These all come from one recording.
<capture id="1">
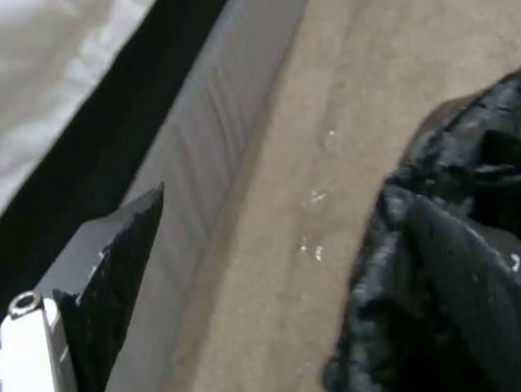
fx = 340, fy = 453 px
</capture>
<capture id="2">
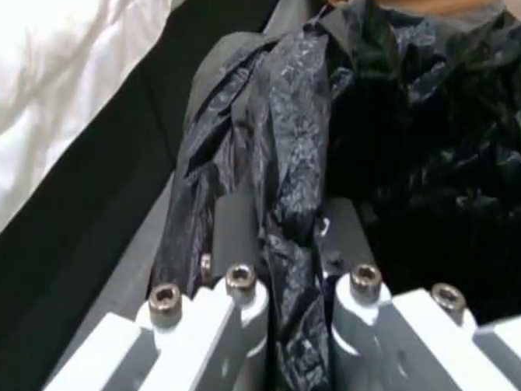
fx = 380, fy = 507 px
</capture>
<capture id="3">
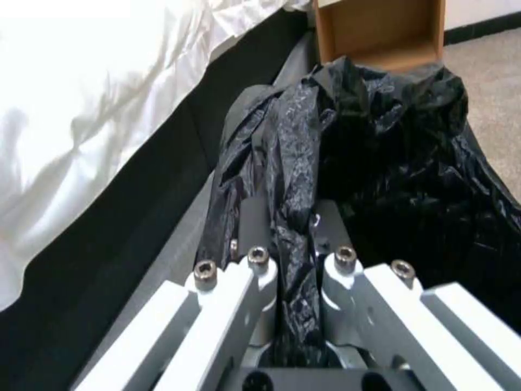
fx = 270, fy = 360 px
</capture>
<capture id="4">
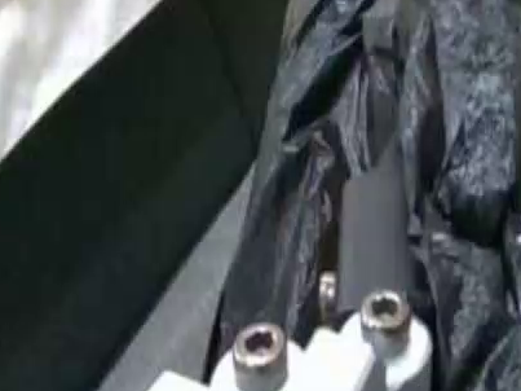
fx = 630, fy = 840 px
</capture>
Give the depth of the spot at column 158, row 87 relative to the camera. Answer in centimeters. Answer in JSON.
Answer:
{"result_cm": 45.4}
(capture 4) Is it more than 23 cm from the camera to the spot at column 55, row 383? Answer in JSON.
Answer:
{"result": true}
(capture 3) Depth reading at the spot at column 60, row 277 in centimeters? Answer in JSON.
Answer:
{"result_cm": 26.9}
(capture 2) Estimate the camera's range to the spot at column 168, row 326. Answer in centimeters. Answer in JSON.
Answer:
{"result_cm": 8.6}
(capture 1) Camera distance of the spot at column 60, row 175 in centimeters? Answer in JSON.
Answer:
{"result_cm": 30.3}
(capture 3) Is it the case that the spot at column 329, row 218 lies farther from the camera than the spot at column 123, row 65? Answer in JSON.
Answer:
{"result": false}
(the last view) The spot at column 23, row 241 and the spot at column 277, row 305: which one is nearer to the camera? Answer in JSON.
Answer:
{"result": "spot at column 277, row 305"}
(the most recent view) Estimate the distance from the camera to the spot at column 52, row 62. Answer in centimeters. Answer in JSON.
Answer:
{"result_cm": 32.9}
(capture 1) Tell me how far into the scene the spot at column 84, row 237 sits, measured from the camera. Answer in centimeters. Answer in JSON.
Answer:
{"result_cm": 10.4}
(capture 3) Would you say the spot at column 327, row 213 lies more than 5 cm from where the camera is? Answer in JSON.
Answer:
{"result": true}
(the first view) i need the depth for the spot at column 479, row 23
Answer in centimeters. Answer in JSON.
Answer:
{"result_cm": 65.3}
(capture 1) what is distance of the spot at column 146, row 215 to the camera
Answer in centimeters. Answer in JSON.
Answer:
{"result_cm": 12.5}
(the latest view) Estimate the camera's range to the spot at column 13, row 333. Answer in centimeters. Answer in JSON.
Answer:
{"result_cm": 35.8}
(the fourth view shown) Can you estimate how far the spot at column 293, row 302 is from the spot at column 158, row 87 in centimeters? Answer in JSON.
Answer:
{"result_cm": 33.6}
